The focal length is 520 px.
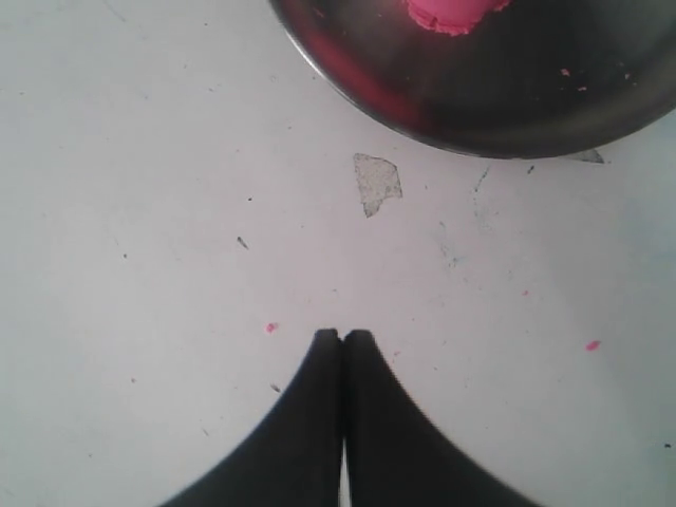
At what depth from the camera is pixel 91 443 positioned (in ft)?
0.85

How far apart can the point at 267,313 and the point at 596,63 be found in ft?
0.66

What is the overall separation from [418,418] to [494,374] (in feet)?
0.68

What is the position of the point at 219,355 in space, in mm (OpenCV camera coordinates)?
(-59, 63, 261)

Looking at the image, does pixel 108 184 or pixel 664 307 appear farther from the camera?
pixel 664 307

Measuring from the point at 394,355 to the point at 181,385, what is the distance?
4.26 inches

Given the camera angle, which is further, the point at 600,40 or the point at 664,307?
the point at 664,307

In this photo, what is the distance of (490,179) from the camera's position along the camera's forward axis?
26.4 centimetres

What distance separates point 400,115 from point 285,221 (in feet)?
0.25

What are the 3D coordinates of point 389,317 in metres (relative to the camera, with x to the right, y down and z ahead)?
(0.027, 0.045, 0.266)

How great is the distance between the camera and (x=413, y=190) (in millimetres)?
262

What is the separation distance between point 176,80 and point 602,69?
0.20m

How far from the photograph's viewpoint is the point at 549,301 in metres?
0.27

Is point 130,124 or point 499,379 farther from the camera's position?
point 499,379

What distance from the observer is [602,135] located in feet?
0.81

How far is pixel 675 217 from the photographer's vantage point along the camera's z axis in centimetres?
27.2

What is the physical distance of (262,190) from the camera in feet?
0.84

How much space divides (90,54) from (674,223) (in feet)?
0.99

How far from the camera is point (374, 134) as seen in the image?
25.8cm

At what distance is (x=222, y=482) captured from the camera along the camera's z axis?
63 mm

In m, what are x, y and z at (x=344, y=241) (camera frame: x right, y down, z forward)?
(0.004, 0.006, 0.261)
